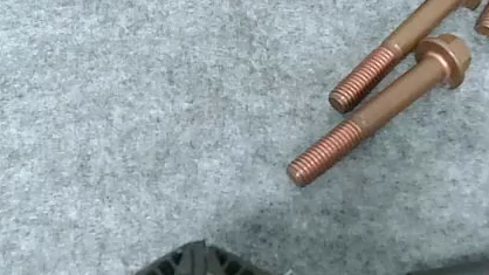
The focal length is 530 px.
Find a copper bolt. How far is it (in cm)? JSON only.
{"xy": [443, 56], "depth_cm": 18.0}
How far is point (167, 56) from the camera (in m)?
0.203
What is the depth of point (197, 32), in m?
0.207
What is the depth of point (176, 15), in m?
0.210
